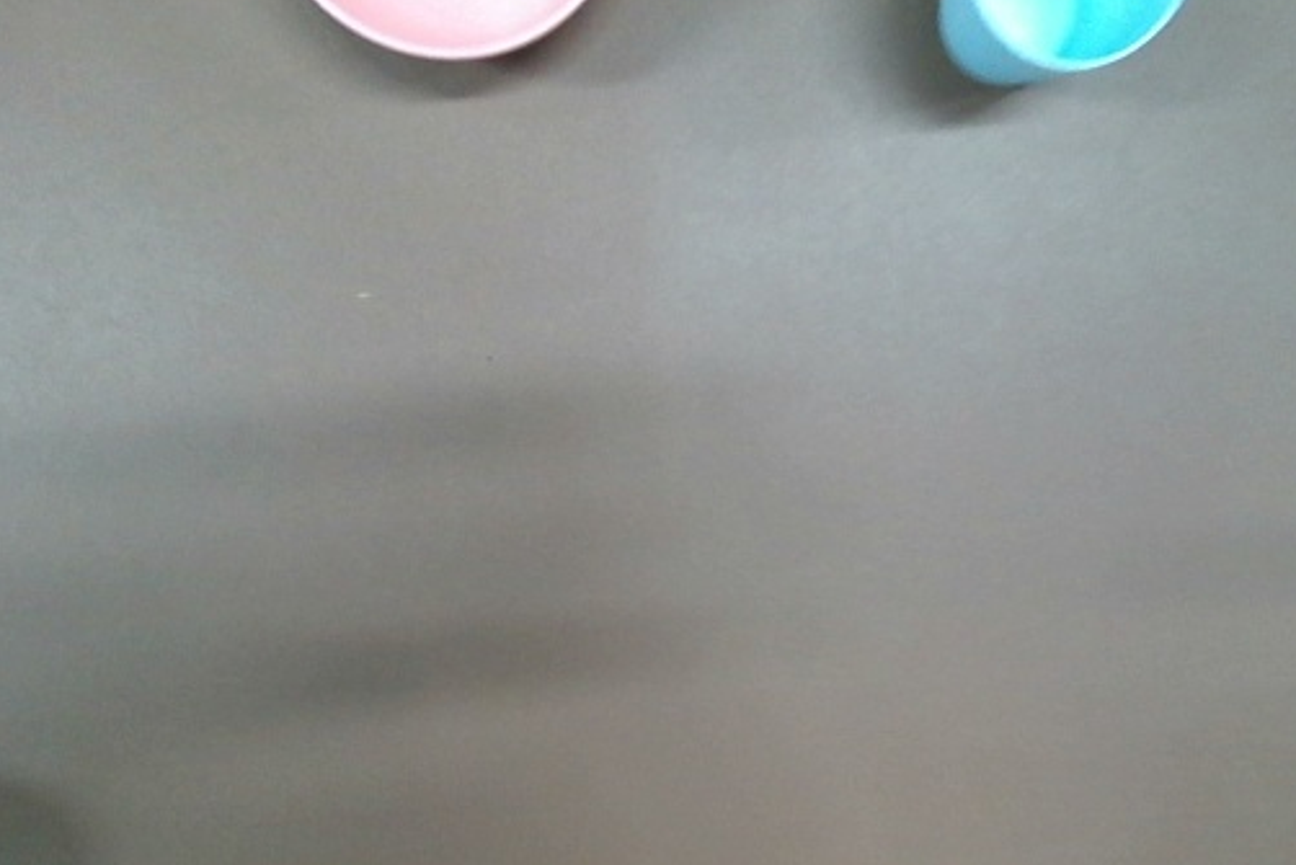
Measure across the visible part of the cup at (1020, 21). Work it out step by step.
Real size ≈ 8.1 cm
Opposite edges: (941, 21), (1168, 21)
Apparent size = 1168 − 941 = 227 px
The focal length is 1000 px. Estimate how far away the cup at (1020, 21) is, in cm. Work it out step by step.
Distance = focal length × real size / apparent size = 1000 × 8.1 / 227 = 35.7 cm
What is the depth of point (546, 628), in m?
0.460
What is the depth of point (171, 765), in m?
0.476
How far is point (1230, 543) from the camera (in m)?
0.451
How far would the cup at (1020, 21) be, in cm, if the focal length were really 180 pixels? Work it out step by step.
Distance = focal length × real size / apparent size = 180 × 8.1 / 227 = 6.4 cm
